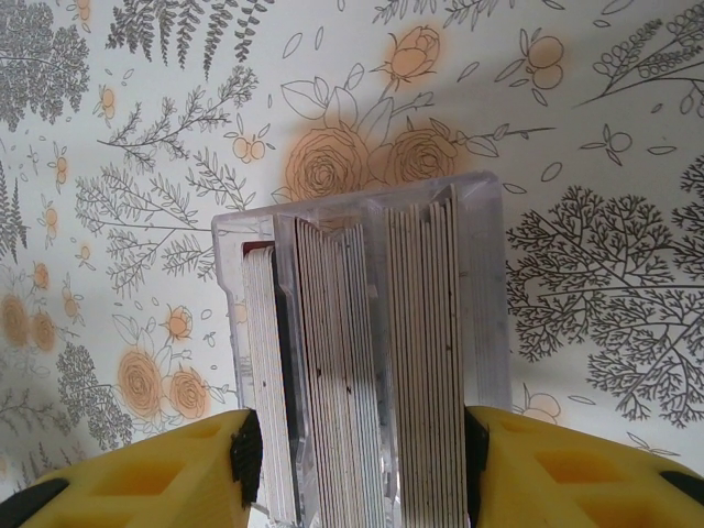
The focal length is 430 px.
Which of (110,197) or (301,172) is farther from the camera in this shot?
(110,197)

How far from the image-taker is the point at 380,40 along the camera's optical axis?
6.32 inches

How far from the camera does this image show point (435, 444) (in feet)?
0.286

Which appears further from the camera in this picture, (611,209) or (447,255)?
(611,209)

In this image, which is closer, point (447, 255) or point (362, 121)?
point (447, 255)

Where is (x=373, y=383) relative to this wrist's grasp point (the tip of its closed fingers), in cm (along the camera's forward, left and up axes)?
(1.0, -0.3, 0.7)

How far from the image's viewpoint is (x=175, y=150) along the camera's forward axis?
218 millimetres

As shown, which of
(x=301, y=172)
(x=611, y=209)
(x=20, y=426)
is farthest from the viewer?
(x=20, y=426)

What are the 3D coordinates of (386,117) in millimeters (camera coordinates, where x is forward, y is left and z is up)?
(162, -12, 55)

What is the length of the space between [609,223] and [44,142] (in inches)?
12.70

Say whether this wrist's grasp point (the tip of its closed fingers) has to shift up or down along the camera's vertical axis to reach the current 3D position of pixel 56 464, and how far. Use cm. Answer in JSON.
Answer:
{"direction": "down", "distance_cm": 11.0}

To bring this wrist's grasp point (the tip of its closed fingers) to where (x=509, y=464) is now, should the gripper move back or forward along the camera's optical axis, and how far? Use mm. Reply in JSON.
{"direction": "back", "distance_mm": 27}

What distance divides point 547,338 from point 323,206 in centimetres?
8.8

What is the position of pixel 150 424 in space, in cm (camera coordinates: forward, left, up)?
(25.0, 12.0, -9.4)

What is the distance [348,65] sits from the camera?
0.550 ft

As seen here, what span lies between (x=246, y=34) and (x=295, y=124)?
50mm

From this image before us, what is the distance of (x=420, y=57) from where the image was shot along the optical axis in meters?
0.154

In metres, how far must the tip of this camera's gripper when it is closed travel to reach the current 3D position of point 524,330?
0.078

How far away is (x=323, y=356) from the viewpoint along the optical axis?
0.348 ft

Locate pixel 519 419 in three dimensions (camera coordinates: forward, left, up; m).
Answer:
(0.081, -0.031, -0.030)

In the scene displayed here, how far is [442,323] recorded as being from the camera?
0.087 meters

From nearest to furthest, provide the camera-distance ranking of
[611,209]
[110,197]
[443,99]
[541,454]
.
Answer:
[541,454] → [611,209] → [443,99] → [110,197]

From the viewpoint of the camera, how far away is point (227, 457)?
7.1 cm

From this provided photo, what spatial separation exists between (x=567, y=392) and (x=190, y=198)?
18.6 centimetres

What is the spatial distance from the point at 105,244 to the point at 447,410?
0.790 ft

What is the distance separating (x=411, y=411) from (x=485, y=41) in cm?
12.3

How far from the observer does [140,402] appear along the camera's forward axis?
0.252 meters
